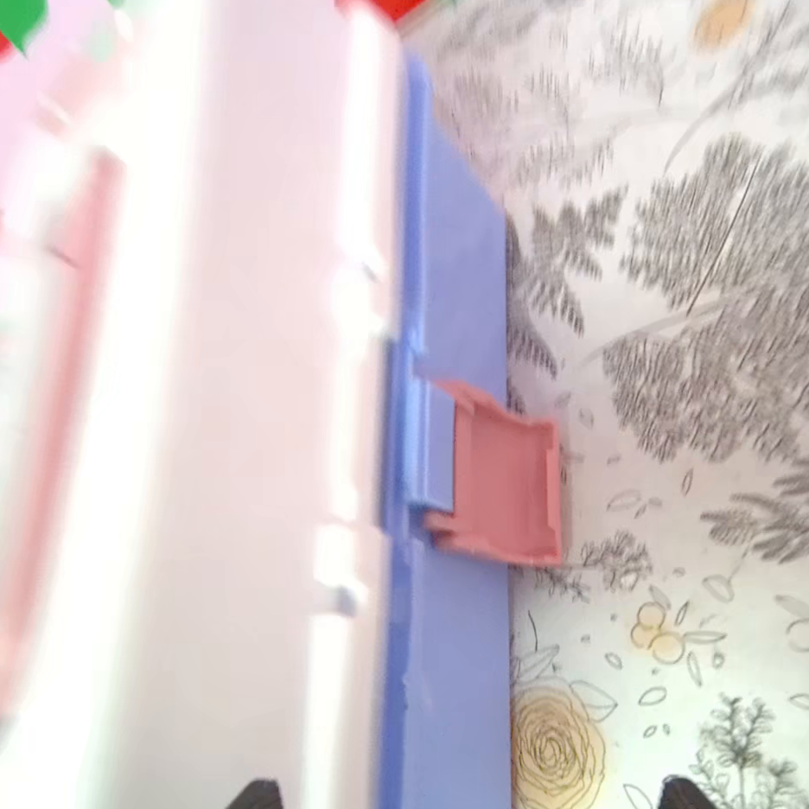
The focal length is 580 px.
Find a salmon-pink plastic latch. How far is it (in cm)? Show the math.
Position in the image: (505, 521)
Endpoints: (491, 559), (504, 408)
Apparent size = √((504 - 491)² + (559 - 408)²) = 152 px
True size ≈ 4.6 cm
Depth = focal length × true size / apparent size = 580 × 4.6 / 152 = 17.6 cm
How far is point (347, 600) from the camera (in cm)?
13.8
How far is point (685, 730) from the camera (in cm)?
16.8
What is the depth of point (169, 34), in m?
0.137
